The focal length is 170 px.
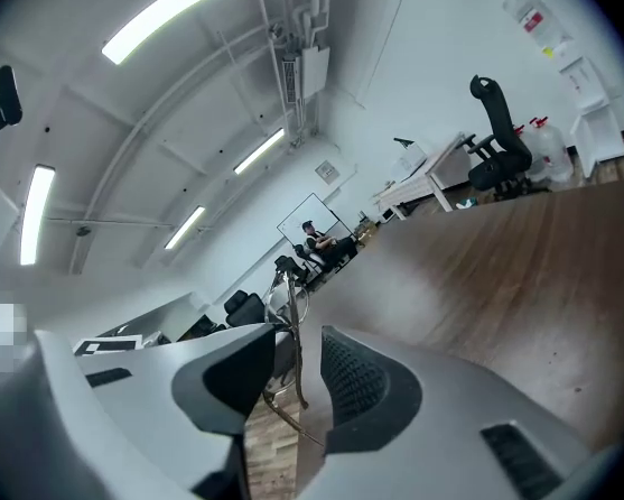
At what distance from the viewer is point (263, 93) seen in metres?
2.190

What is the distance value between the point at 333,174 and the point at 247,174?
2133 millimetres

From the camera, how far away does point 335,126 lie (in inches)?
130.25

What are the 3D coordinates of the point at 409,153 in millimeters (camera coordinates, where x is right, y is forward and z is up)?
(1186, 1739, 1145)

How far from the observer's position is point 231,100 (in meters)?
1.920

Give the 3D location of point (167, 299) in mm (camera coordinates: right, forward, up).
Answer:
(-3534, 3280, -1269)

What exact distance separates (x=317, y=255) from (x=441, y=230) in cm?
264.5

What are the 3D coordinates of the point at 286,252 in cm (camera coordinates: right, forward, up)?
(-64.9, 424.0, -7.1)

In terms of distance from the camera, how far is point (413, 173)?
69.08 inches

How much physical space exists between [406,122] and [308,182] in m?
2.576

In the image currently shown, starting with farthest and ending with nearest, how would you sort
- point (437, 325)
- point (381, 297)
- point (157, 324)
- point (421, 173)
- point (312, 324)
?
point (157, 324)
point (421, 173)
point (312, 324)
point (381, 297)
point (437, 325)

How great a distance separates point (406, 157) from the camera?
1.727 metres

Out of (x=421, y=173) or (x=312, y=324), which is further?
(x=421, y=173)

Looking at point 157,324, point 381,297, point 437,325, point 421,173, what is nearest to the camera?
point 437,325

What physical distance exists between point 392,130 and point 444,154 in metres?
1.294

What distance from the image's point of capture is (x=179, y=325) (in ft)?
12.262

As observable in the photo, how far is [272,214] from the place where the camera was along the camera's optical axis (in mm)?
4119

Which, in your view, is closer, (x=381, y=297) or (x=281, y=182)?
(x=381, y=297)

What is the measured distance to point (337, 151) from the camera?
403.8 centimetres

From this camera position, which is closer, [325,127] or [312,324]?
[312,324]

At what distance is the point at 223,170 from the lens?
280.3 cm

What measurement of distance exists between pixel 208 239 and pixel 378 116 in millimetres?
4682

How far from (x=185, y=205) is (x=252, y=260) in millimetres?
2069
